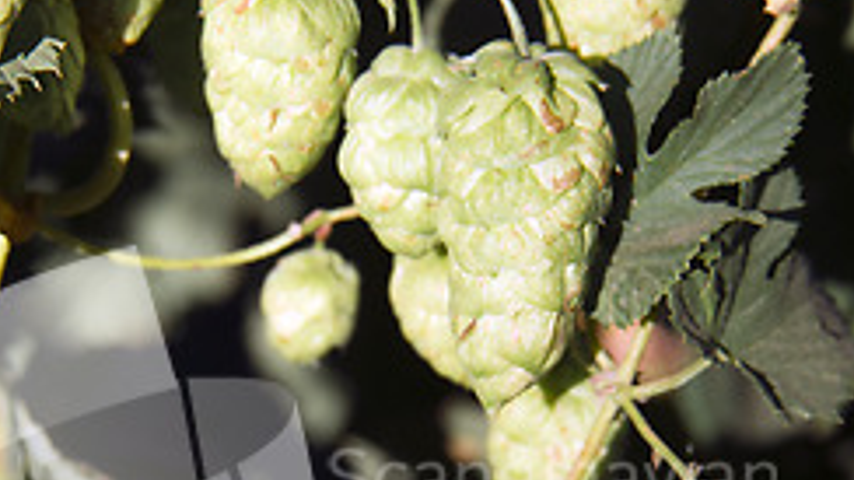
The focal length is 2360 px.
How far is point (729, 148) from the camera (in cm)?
30.8
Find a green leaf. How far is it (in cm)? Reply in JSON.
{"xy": [698, 169], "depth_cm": 30.8}
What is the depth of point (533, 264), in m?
0.279
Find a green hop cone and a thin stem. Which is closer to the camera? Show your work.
Green hop cone: pixel (519, 211), depth ~ 27.8 cm
Thin stem: pixel (215, 261), depth ~ 34.7 cm
Comparison: 27.8 < 34.7
Closer to the camera: green hop cone
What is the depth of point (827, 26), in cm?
40.8
